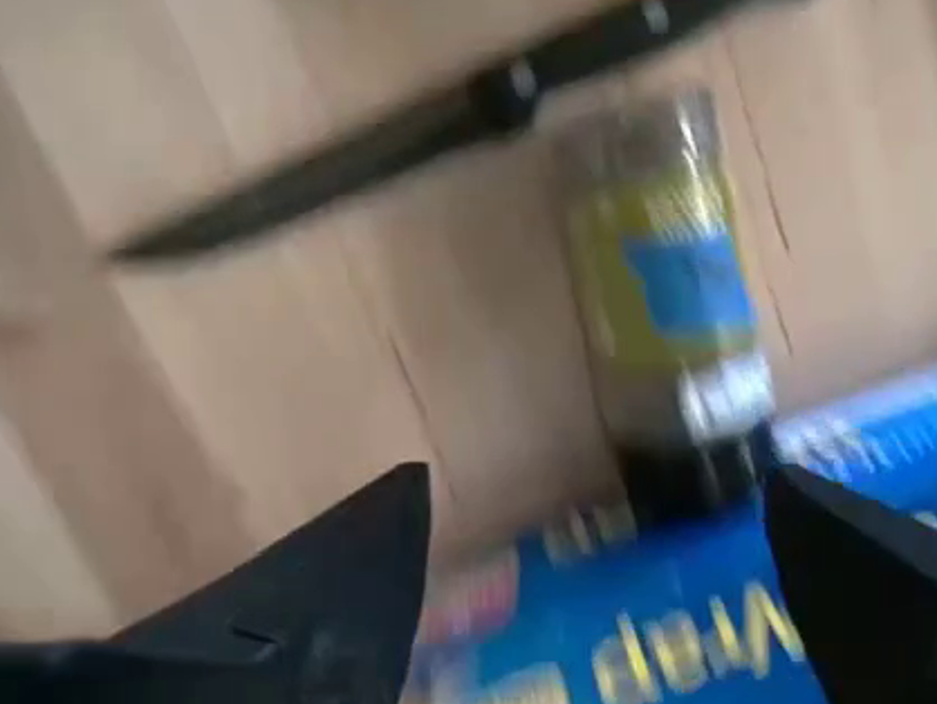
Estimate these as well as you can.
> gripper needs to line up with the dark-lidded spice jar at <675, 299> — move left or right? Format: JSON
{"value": "right"}
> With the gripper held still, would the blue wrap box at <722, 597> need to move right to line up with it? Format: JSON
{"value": false}
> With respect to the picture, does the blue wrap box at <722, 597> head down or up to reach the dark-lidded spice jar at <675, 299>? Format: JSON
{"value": "up"}
